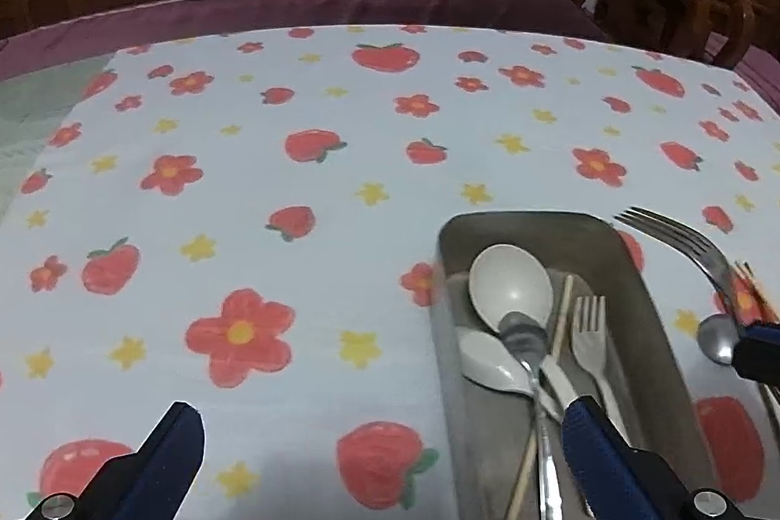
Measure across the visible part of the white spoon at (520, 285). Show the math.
Physical size ≈ 5.2 cm
Opposite edges: (468, 291), (550, 282)
Apparent size = sqrt((550 - 468)^2 + (291 - 282)^2) = 82 px
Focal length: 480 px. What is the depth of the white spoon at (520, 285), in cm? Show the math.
Depth = focal length * physical size / apparent size = 480 * 5.2 / 82 = 30.4 cm
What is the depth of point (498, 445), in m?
0.246
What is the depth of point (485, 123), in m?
0.444
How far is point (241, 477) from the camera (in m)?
0.232
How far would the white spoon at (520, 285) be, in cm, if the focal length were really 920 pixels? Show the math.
Depth = focal length * physical size / apparent size = 920 * 5.2 / 82 = 58.3 cm
